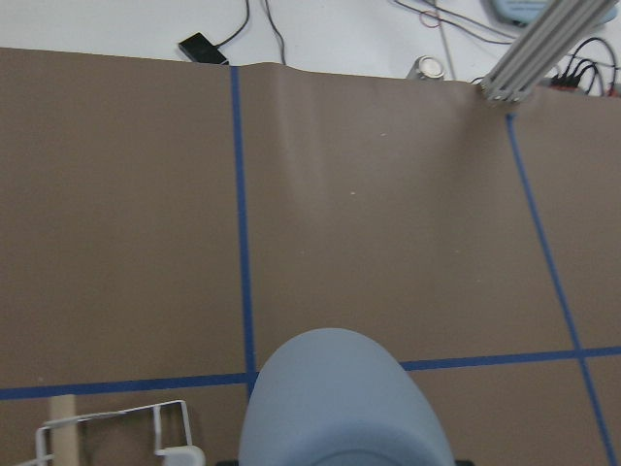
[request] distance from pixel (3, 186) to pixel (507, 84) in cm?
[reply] 63.6
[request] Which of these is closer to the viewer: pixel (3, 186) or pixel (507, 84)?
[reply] pixel (3, 186)
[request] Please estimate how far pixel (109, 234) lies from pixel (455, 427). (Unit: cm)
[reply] 42.1
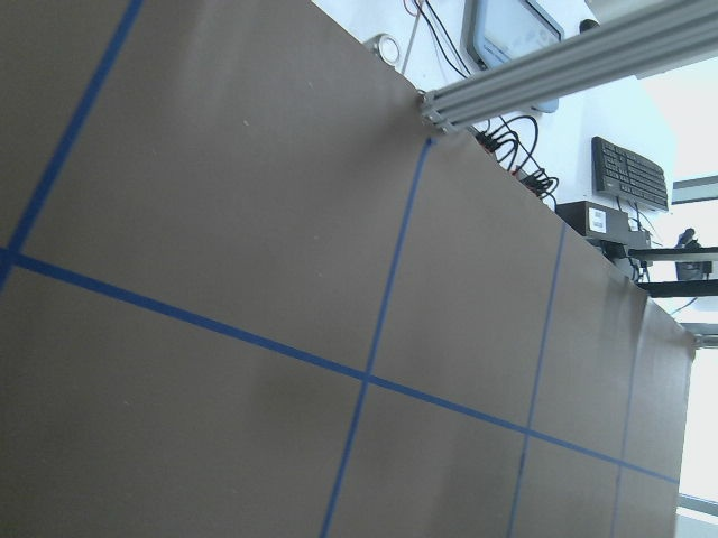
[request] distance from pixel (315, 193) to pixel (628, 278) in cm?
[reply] 88.0
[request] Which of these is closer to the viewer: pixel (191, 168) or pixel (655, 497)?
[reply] pixel (191, 168)
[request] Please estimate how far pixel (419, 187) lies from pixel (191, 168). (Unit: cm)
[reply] 32.5
